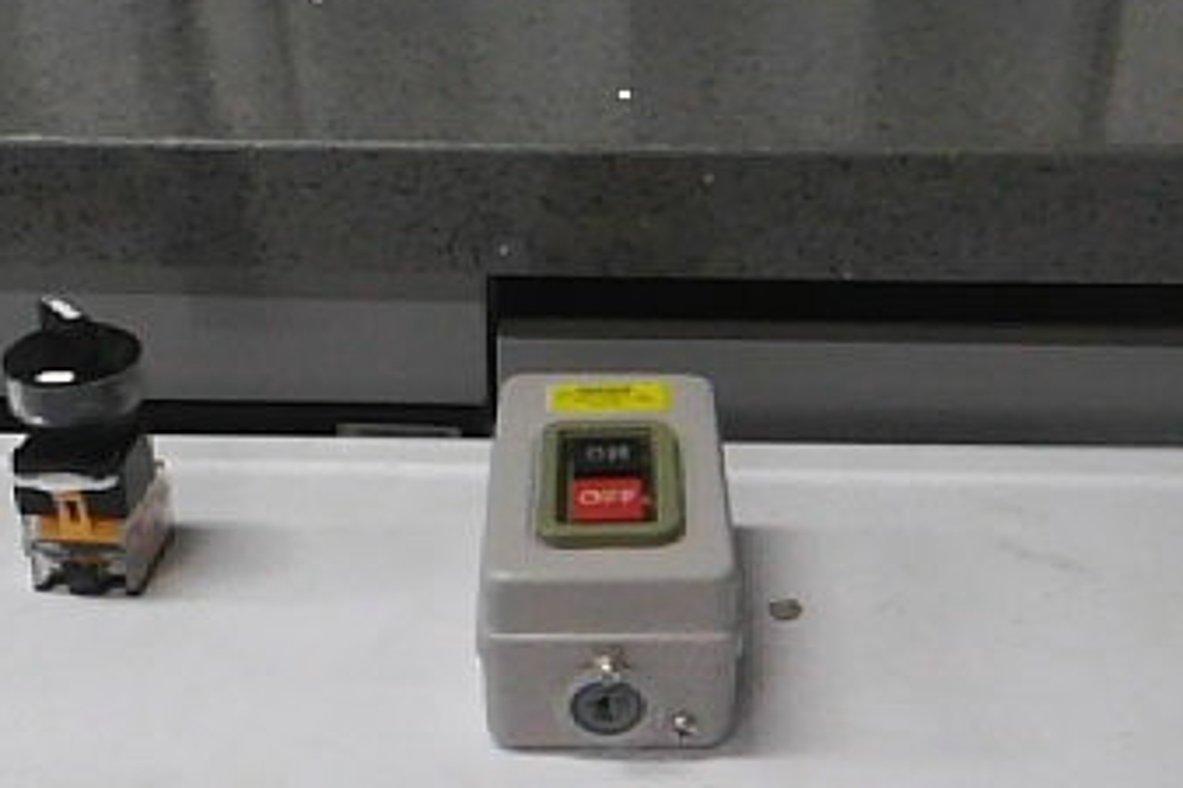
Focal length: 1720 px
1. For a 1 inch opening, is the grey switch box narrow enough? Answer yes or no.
No
